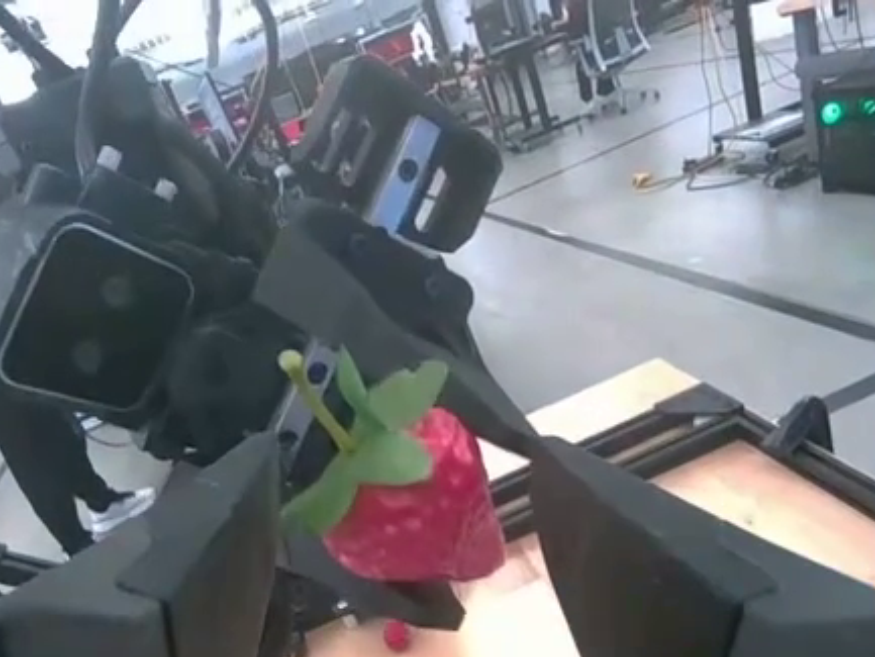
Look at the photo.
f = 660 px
What tool-frame translation puts the tip on the strawberry seen at x=399, y=508? [cm] -> left by 0.4 cm / down by 0.4 cm / back by 0.4 cm
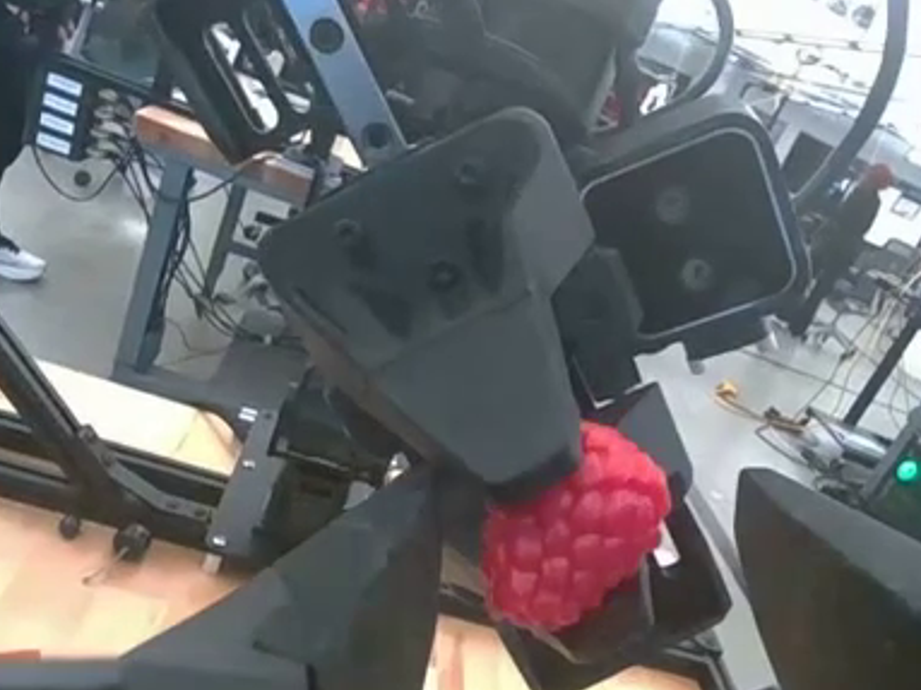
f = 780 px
What tool-frame translation puts the tip on the raspberry? [cm] -> left by 0.2 cm / down by 0.2 cm / back by 0.4 cm
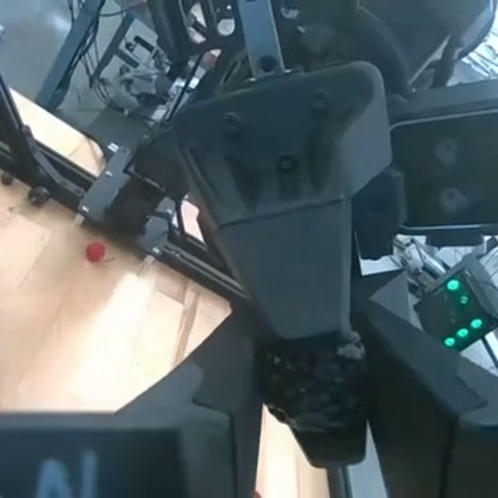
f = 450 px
What tool-frame translation puts the tip on the board seen at x=98, y=324? [cm] -> left by 19.0 cm / down by 20.3 cm / forward by 34.7 cm
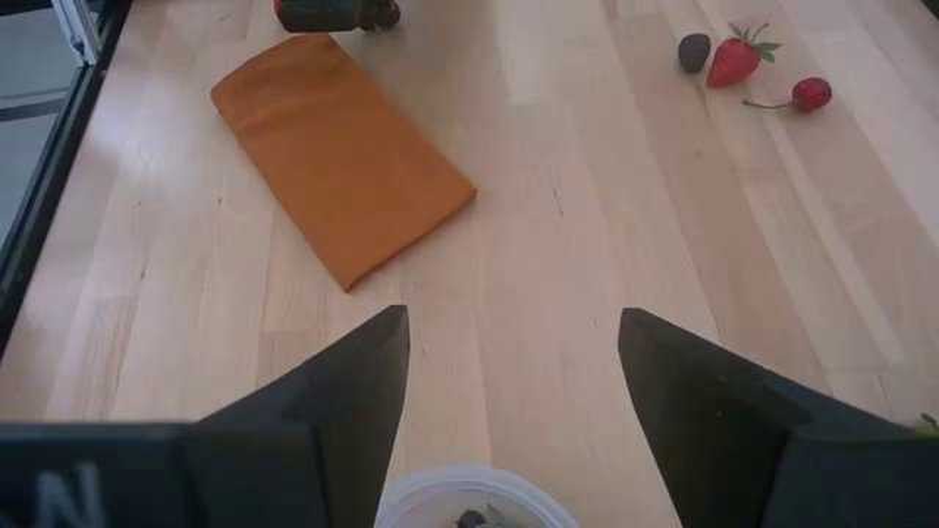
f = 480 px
What tool-frame translation puts the tip on the dark berry seen at x=696, y=43? [cm] -> right by 16.1 cm / up by 8.5 cm / forward by 30.2 cm
